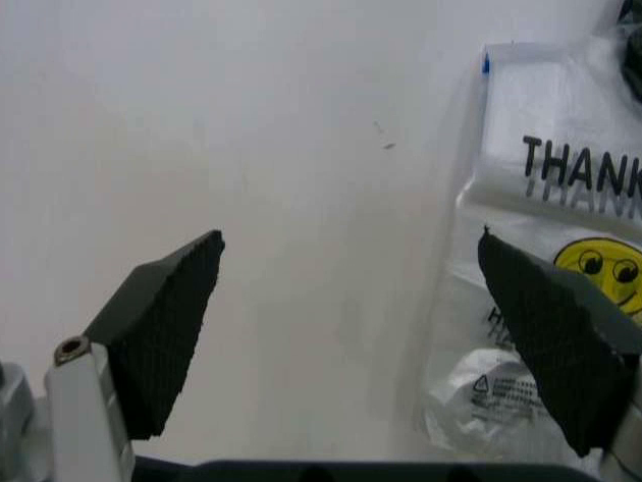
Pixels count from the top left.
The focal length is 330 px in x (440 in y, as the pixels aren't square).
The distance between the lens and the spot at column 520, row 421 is 37.3 centimeters.
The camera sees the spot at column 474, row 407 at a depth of 36.9 centimeters.
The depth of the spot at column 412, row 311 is 41.8 centimeters.
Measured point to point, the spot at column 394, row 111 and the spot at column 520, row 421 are 29.9 centimeters apart.
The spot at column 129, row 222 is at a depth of 38.7 centimeters.
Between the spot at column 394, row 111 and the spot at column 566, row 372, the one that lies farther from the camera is the spot at column 394, row 111.
